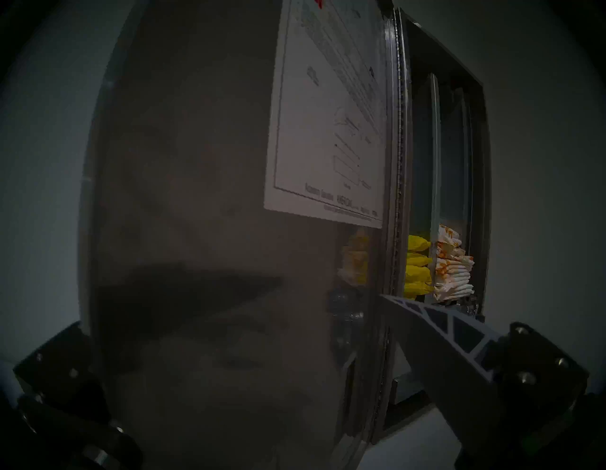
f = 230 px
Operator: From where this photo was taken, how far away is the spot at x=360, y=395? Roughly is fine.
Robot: Depth: 28 centimeters.
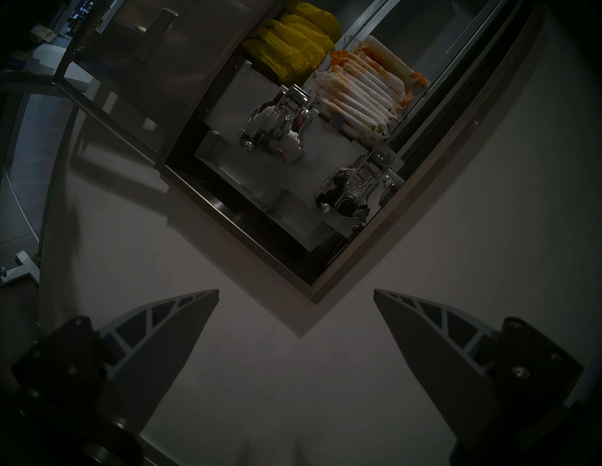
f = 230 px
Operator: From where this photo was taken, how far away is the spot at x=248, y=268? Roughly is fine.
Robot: Depth: 38 centimeters.
